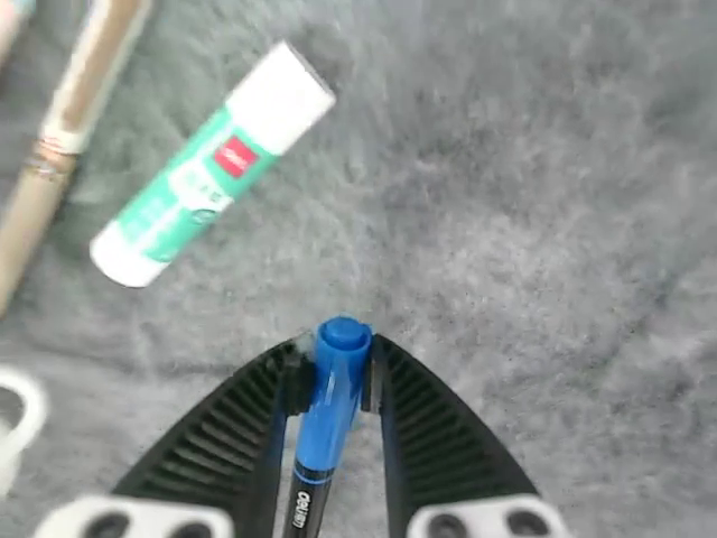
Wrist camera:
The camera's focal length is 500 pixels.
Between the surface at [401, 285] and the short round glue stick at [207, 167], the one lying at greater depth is the surface at [401, 285].
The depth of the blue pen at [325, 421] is 12.9 centimeters.
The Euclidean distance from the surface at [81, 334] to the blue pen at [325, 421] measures 10.8 centimeters.
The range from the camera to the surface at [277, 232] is 16.5 centimeters.
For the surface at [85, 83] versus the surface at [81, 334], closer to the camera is the surface at [85, 83].
